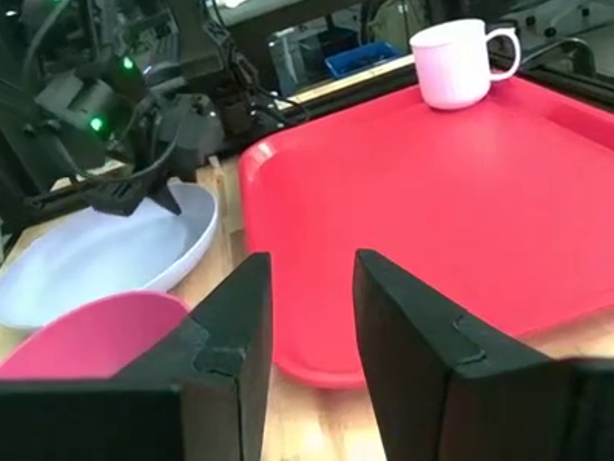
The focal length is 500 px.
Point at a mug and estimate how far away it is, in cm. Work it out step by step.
Position in the image: (457, 77)
Edges: (416, 73), (520, 51)
Span in pixels = √((520 - 416)² + (73 - 51)²) = 106 px
Real span ≈ 12.2 cm
Depth = focal length × real span / span in pixels = 500 × 12.2 / 106 = 57.5 cm
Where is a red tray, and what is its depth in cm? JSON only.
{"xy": [549, 208], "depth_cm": 40.3}
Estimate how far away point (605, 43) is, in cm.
273.7
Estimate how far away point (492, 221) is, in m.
0.413
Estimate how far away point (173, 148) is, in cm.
51.2
